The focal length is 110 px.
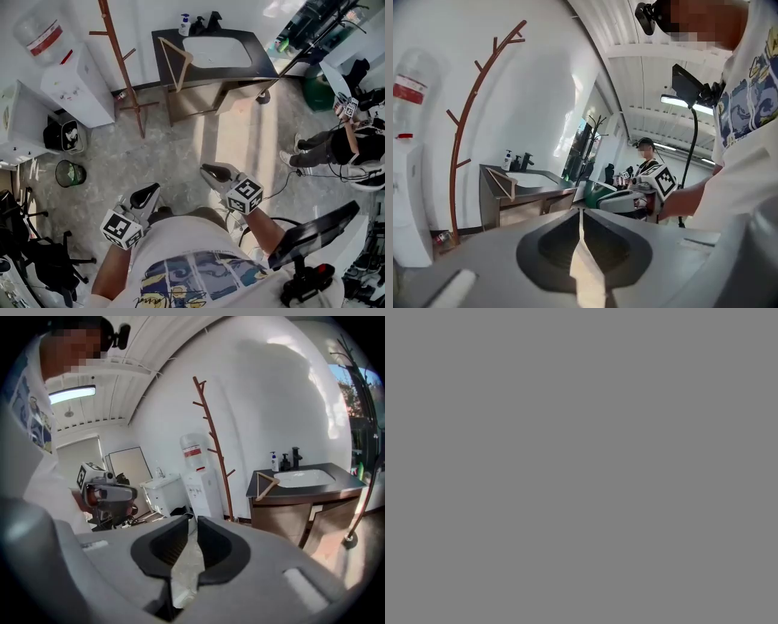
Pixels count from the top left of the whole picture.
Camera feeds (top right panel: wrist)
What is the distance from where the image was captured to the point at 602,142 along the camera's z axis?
304.2cm

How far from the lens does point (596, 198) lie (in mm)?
2188

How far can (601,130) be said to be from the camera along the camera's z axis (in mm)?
2870

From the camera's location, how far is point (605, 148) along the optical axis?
3108 mm

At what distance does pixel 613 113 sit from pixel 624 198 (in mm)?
3259

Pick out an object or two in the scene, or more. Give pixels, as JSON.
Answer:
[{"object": "rack", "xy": [458, 148]}, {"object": "hanger", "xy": [504, 183]}]

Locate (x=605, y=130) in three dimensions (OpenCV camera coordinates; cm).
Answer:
(56.9, -67.6, 307.1)

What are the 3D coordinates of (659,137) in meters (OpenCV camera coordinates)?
(3.035, -0.705, 3.932)

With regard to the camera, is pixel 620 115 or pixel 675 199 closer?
pixel 675 199

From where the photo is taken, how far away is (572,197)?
108.5 centimetres

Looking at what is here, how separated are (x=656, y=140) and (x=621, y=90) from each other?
9.899 ft

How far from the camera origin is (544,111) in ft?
3.444

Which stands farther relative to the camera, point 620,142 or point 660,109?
point 620,142

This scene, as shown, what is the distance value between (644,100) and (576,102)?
2050 millimetres

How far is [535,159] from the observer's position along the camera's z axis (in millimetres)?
1118

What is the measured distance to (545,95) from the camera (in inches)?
39.14

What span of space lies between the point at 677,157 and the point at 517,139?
222.37 inches

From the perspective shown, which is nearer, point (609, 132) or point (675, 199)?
point (675, 199)
